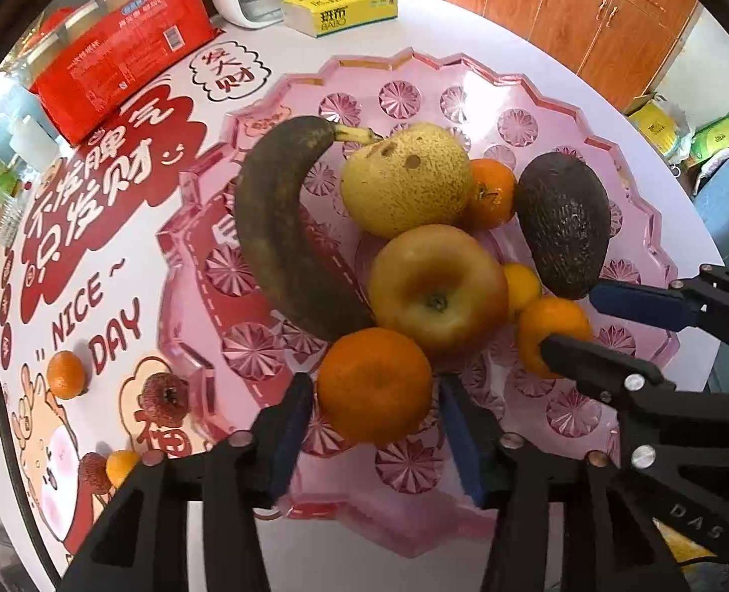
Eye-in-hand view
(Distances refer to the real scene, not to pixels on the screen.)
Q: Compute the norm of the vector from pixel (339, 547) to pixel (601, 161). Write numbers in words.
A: twenty-nine centimetres
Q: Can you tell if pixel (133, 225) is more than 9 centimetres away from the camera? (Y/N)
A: Y
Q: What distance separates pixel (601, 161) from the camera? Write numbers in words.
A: fourteen centimetres
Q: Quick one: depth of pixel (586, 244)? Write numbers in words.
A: twelve centimetres
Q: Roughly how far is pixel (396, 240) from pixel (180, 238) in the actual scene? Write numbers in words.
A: ten centimetres
